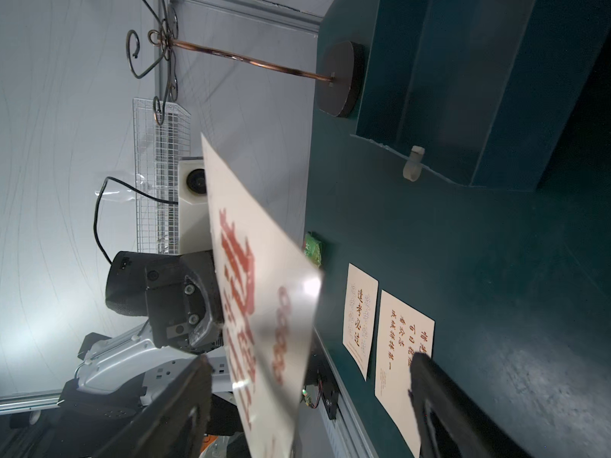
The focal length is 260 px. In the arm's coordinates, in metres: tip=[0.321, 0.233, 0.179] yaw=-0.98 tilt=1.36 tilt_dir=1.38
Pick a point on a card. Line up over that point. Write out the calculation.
Card: pixel (404, 325)
Spot straight below the gripper: (601, 354)
Error right in the image ≈ -0.168 m
Error up in the image ≈ 0.006 m
Image right, in the arm's axes = (cos(yaw), sin(yaw)) = (cos(-0.98), sin(-0.98)) = (0.557, -0.830)
Image up, in the arm's axes = (-sin(yaw), cos(yaw)) = (0.830, 0.557)
Move = error right · image right + error up · image up = -0.168 · (0.557, -0.830) + 0.006 · (0.830, 0.557) = (-0.089, 0.143) m
Goal = tip + move = (0.321, 0.233) + (-0.089, 0.143) = (0.232, 0.376) m
Distance to move = √((-0.089)² + 0.143²) = 0.168 m
Already lined up (within 0.02 m)? 0.168 ≥ 0.02, so no
